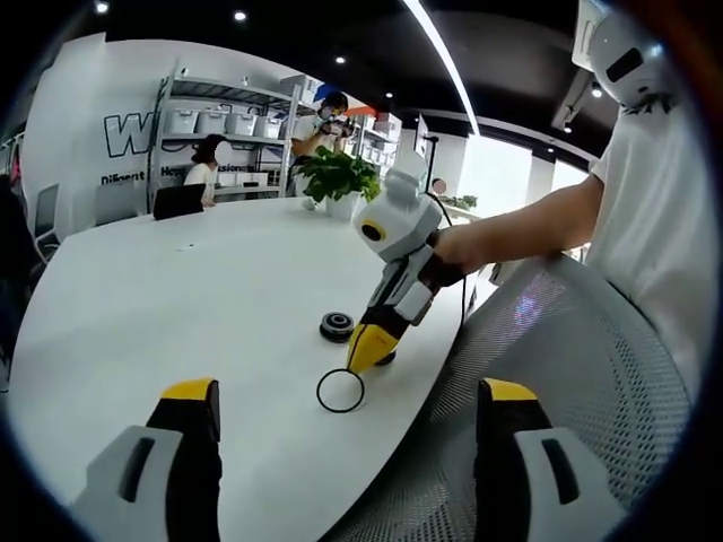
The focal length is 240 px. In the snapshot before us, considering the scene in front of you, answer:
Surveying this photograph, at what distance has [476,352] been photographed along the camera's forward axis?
0.30 meters

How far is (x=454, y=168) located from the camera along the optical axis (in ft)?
16.98

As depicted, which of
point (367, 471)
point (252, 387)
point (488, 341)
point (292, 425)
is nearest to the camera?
point (367, 471)

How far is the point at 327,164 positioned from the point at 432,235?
82.0 centimetres

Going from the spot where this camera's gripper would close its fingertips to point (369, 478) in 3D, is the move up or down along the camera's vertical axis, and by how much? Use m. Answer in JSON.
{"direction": "down", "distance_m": 0.101}

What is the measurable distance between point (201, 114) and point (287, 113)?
4.688 feet

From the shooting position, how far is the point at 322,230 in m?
0.78

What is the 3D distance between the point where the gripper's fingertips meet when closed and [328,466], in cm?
10.0

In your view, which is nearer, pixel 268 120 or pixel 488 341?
pixel 488 341

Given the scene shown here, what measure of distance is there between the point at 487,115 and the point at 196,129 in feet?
17.13

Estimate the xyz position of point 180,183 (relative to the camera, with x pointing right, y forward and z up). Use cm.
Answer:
(-195.9, 195.8, 102.5)

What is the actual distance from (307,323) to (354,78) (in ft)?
16.02

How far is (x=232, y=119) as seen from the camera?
1.73 meters

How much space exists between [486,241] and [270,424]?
290mm

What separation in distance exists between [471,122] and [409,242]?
18.366 feet

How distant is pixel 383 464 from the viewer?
0.15 meters

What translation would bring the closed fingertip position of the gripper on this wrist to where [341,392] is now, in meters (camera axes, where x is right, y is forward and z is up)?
(-0.019, 0.104, -0.058)

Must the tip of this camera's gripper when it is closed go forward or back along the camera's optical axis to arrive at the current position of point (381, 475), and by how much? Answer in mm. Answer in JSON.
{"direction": "forward", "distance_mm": 32}

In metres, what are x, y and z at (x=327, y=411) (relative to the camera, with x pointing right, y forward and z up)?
(-0.028, 0.195, -0.126)

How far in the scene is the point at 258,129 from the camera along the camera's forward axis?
6.793 feet

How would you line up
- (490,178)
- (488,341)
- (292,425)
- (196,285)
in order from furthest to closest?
(490,178)
(196,285)
(488,341)
(292,425)

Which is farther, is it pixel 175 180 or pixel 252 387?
pixel 175 180

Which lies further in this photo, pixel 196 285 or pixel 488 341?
pixel 196 285

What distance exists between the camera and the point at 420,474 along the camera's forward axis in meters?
0.15

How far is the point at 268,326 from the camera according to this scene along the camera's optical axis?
29.2 cm

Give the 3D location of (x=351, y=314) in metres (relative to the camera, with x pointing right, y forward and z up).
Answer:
(-0.008, 0.354, -0.057)

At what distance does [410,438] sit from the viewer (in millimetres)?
191
